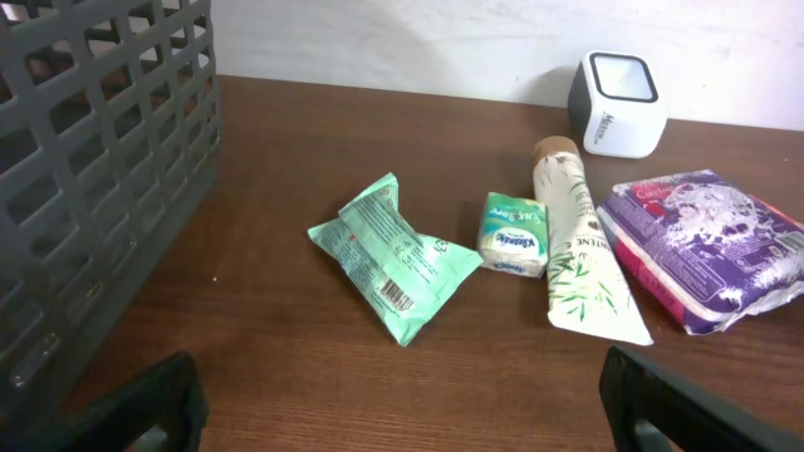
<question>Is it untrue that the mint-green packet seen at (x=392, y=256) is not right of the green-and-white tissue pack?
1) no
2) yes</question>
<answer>1)</answer>
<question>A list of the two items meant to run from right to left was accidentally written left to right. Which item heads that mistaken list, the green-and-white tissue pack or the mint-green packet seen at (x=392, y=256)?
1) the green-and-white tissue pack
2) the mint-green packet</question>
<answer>2)</answer>
